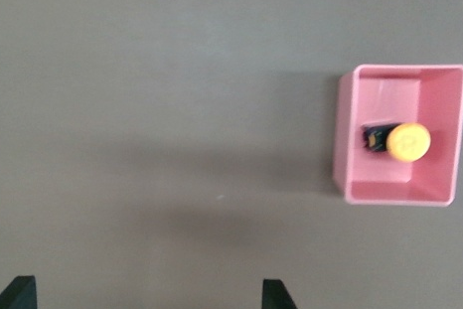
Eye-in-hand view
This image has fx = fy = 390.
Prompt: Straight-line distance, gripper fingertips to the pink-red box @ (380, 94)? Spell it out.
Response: Forty centimetres

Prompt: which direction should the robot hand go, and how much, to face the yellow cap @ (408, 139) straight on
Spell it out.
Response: Twenty-four centimetres right, four centimetres up

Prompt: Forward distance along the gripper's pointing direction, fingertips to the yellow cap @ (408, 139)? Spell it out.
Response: Twenty-two centimetres

